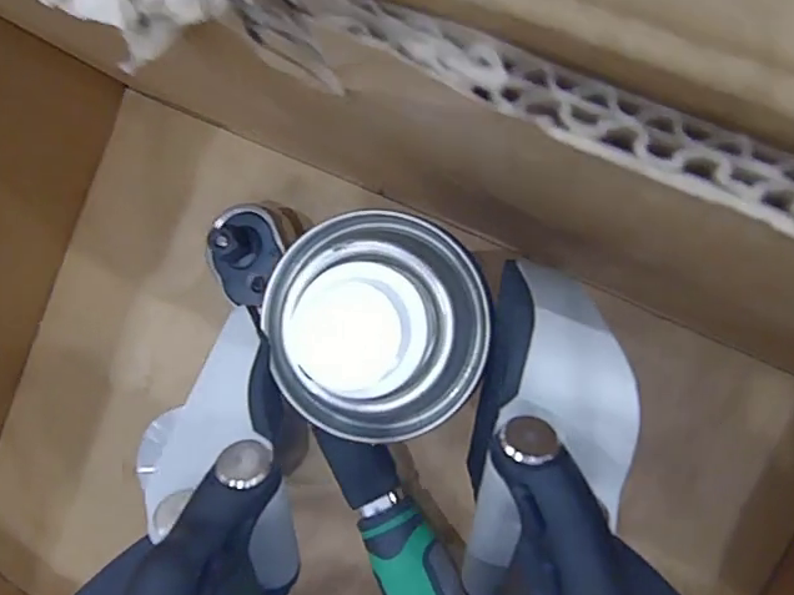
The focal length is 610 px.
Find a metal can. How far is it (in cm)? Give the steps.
Position in the image: (375, 313)
Endpoints: (375, 211), (375, 442)
Size in the image = 442 - 211 = 231 px
Actual size: about 4.1 cm
Depth = focal length * actual size / size in the image = 610 * 4.1 / 231 = 10.8 cm
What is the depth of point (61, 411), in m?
0.245
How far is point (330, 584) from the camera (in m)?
0.222
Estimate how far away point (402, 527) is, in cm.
19.6
